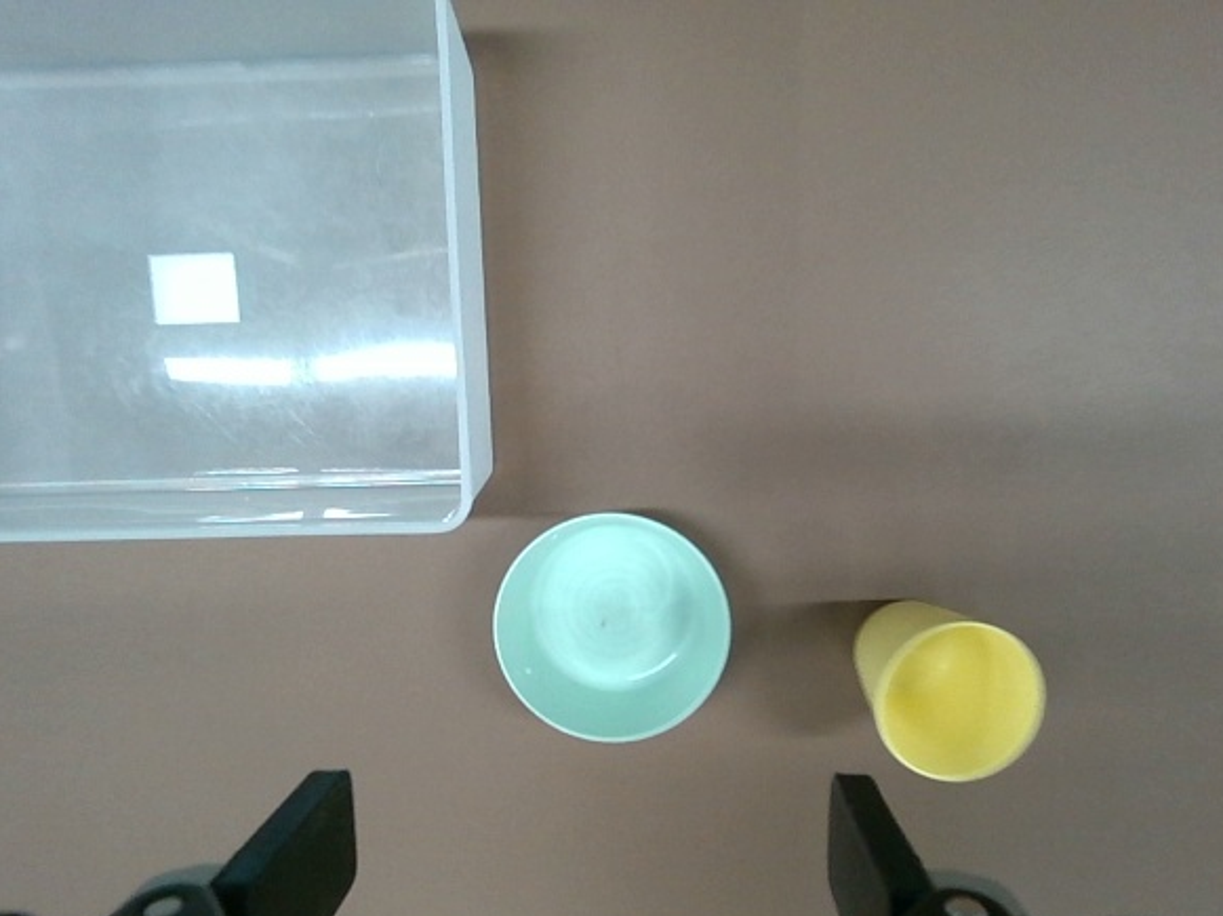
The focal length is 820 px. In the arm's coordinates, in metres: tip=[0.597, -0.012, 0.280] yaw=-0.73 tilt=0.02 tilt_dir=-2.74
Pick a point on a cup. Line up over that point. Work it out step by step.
Cup: pixel (956, 693)
Spot straight below the gripper: (629, 570)
Offset right in the image ≈ 0.175 m
Offset up in the image ≈ -0.066 m
Image right, in the arm's axes = (cos(yaw), sin(yaw)) = (cos(-0.73), sin(-0.73)) = (0.745, -0.667)
Image up, in the arm's axes = (-sin(yaw), cos(yaw)) = (0.667, 0.745)
Move = offset right × image right + offset up × image up = 0.175 × (0.745, -0.667) + (-0.066) × (0.667, 0.745) = (0.086, -0.166) m
Target = tip + move = (0.597, -0.012) + (0.086, -0.166) = (0.683, -0.178) m
Length of the move = √(0.086² + (-0.166)²) = 0.187 m
Lined up before the move (within 0.02 m)? 0.187 ≥ 0.02, so no
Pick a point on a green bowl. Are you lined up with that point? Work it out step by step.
Green bowl: pixel (609, 605)
Spot straight below the gripper: (629, 570)
Offset right in the image ≈ -0.012 m
Offset up in the image ≈ -0.020 m
Image right, in the arm's axes = (cos(yaw), sin(yaw)) = (cos(-0.73), sin(-0.73)) = (0.745, -0.667)
Image up, in the arm's axes = (-sin(yaw), cos(yaw)) = (0.667, 0.745)
Move = offset right × image right + offset up × image up = -0.012 × (0.745, -0.667) + (-0.020) × (0.667, 0.745) = (-0.022, -0.007) m
Target = tip + move = (0.597, -0.012) + (-0.022, -0.007) = (0.575, -0.019) m
Length of the move = √((-0.022)² + (-0.007)²) = 0.023 m
Lined up (within 0.02 m)? 0.023 ≥ 0.02, so no
